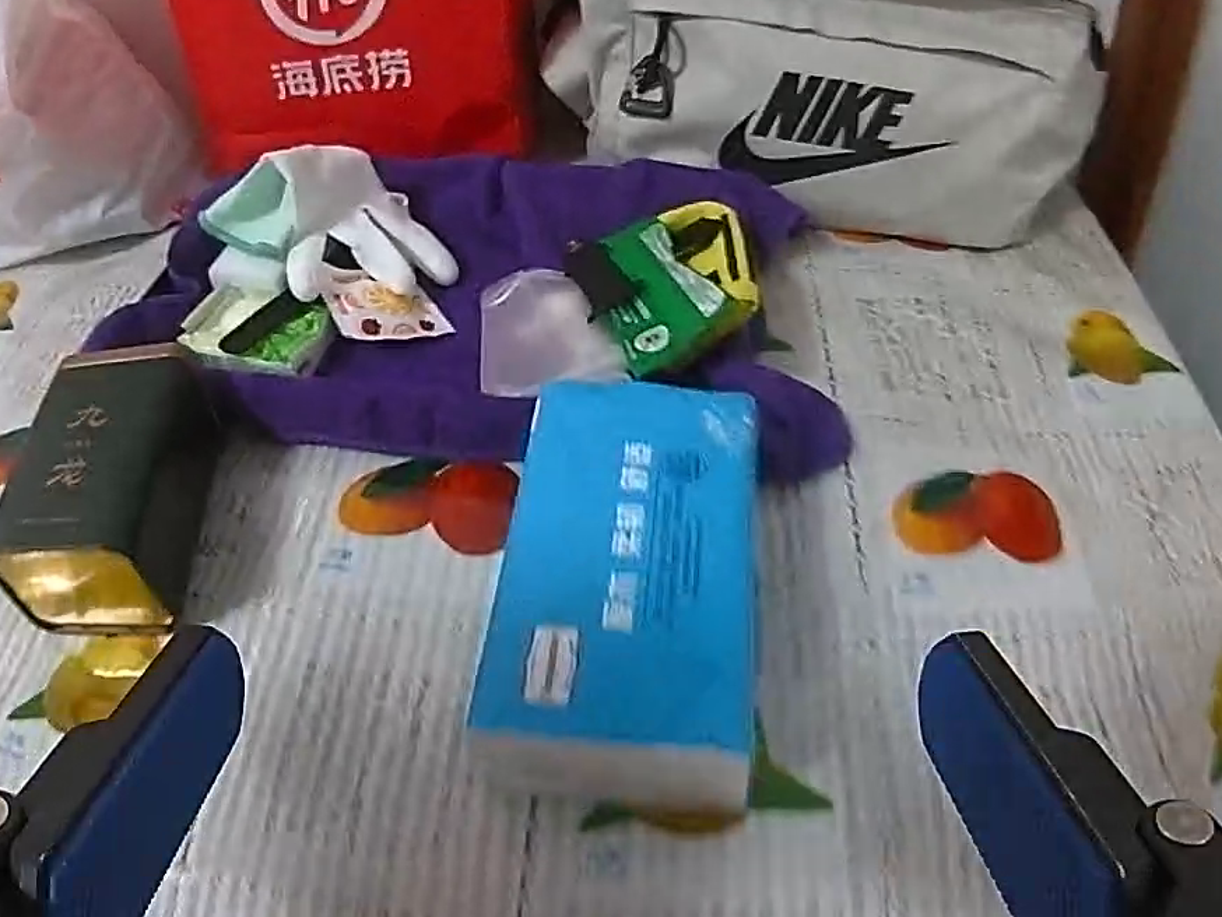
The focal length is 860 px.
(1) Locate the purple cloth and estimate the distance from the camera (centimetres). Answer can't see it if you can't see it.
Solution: [424, 397], 37.6 centimeters
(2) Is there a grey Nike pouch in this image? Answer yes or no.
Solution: Yes.
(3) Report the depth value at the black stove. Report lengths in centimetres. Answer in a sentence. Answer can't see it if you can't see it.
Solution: can't see it
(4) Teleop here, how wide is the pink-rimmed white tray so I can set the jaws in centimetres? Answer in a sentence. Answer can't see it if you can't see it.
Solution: can't see it
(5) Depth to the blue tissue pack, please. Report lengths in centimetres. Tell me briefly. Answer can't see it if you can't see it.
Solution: About 27.6 centimeters.
